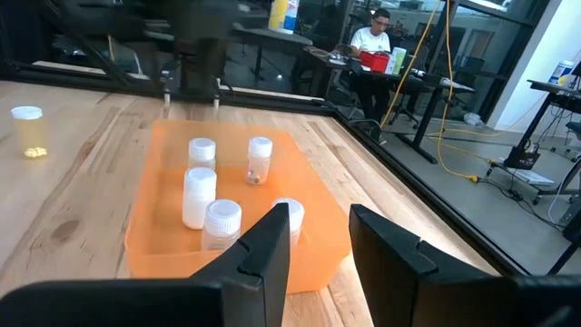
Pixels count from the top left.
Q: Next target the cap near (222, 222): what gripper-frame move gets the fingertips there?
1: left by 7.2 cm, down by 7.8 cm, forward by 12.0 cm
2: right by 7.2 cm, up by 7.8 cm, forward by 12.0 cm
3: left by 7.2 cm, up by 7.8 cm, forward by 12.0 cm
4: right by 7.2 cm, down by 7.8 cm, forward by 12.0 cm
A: 1
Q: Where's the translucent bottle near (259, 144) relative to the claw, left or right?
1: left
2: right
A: 1
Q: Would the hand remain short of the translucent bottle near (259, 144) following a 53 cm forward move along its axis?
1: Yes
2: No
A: 2
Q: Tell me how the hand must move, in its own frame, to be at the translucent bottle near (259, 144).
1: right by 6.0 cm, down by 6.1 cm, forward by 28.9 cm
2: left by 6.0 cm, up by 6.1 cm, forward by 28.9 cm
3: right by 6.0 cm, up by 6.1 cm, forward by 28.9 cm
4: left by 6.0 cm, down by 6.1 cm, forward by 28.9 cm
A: 4
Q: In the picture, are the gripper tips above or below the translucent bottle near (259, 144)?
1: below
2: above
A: 1
